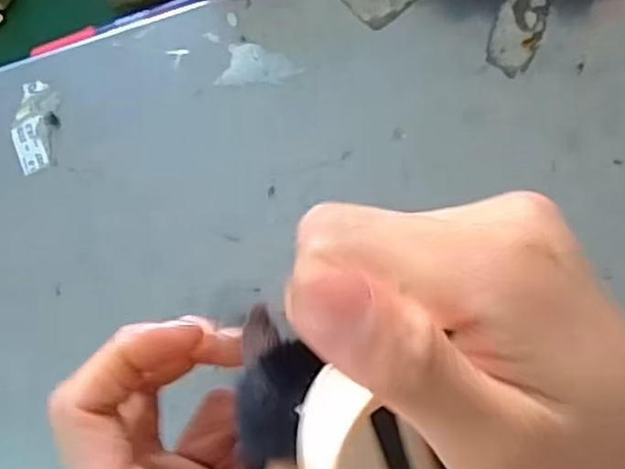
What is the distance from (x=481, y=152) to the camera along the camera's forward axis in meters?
0.312

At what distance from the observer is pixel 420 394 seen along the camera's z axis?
0.145 m

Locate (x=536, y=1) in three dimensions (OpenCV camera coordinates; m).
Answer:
(0.103, -0.108, 0.316)

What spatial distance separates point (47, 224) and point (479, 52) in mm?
226

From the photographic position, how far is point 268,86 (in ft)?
1.074

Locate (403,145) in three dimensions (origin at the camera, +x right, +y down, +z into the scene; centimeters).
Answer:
(4.2, -4.2, 31.7)

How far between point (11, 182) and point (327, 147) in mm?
161

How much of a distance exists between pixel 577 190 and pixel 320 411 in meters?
0.186

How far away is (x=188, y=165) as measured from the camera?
0.329m

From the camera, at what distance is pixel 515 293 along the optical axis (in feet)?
0.505

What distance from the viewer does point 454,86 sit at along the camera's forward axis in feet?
1.036

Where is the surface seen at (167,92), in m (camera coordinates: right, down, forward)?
(-0.072, -0.070, 0.330)

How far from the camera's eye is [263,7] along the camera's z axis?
0.332m

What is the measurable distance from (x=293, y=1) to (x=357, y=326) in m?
0.230

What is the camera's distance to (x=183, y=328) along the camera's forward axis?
0.210m

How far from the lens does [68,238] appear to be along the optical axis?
33.0 cm
